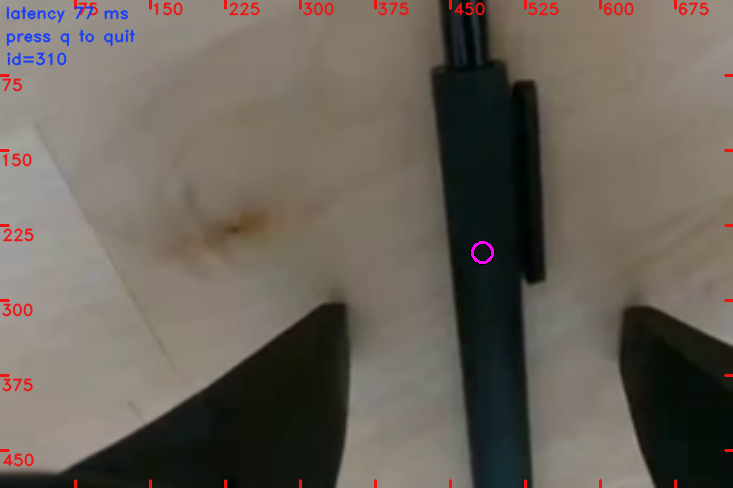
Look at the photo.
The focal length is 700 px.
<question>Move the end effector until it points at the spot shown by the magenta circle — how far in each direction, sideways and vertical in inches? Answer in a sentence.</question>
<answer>To center the spot shown by the magenta circle on the tool axis, the gripper moves 0.1 in left and 0.6 in up.</answer>
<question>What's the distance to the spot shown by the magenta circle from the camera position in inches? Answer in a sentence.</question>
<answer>In this image, the depth of the spot shown by the magenta circle is roughly 3.8 in.</answer>
